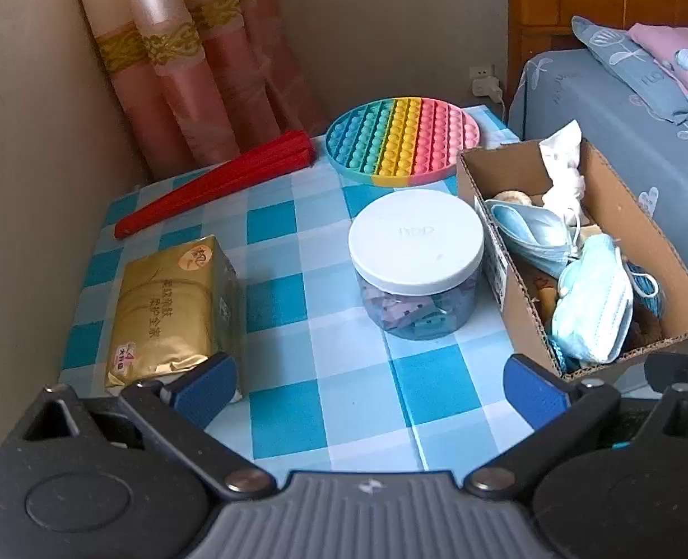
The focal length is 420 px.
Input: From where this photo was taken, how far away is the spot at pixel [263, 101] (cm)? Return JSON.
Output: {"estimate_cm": 68.9}
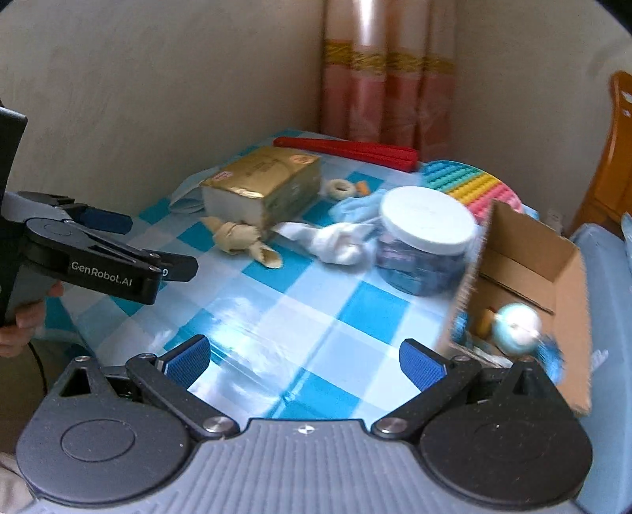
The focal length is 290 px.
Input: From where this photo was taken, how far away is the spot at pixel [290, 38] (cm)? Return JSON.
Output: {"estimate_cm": 48.7}
